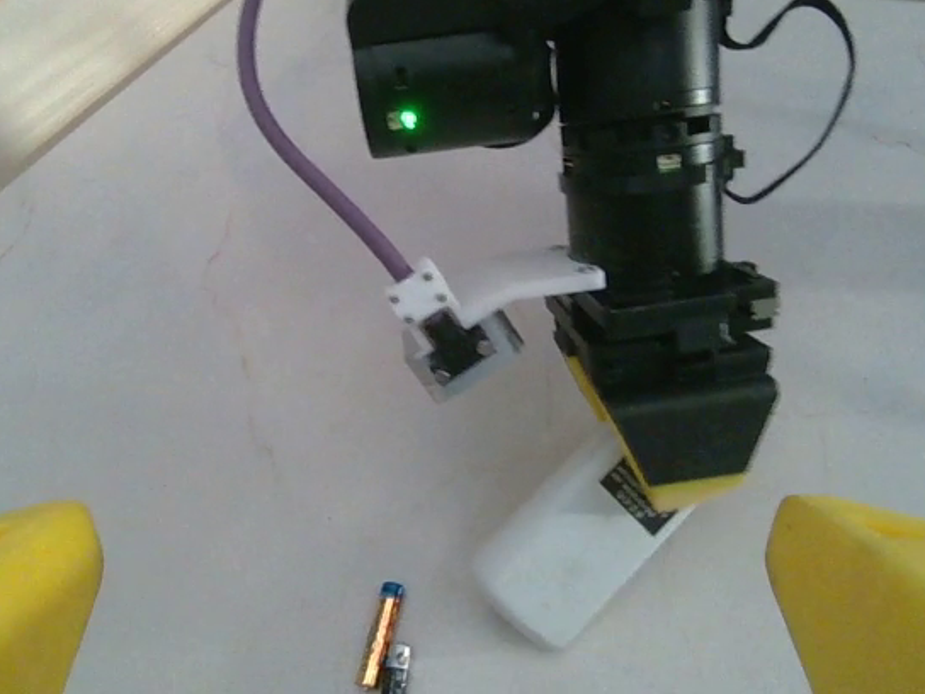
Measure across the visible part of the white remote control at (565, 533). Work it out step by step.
Physical size ≈ 5.2 cm
Opposite edges: (529, 499), (621, 586)
Size in pixels = √((621 - 529)² + (586 - 499)²) = 127 px
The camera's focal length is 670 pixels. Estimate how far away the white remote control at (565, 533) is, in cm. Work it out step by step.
Depth = focal length × physical size / size in pixels = 670 × 5.2 / 127 = 27.4 cm
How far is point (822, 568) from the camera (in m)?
0.08
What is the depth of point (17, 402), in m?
0.40
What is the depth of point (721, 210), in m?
0.23
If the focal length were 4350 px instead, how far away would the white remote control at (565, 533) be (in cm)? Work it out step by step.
Depth = focal length × physical size / size in pixels = 4350 × 5.2 / 127 = 178.1 cm
